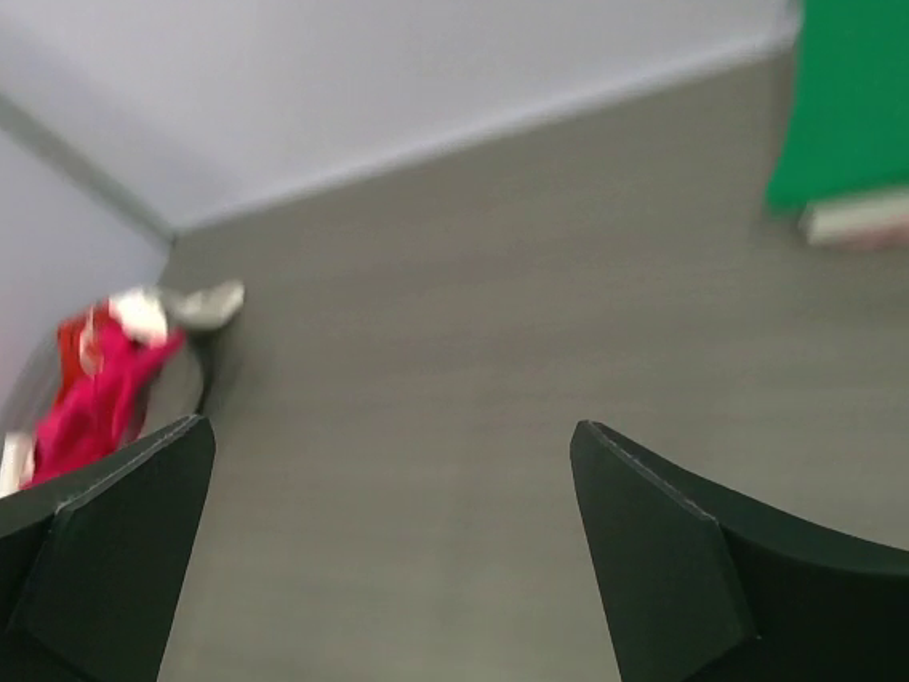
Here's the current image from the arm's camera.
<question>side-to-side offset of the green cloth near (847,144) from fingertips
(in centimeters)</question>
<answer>Right by 26 centimeters</answer>
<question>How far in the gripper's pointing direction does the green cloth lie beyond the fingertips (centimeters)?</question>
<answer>Approximately 24 centimeters</answer>
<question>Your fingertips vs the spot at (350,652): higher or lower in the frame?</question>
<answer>Higher</answer>
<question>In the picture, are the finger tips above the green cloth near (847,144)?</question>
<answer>No</answer>
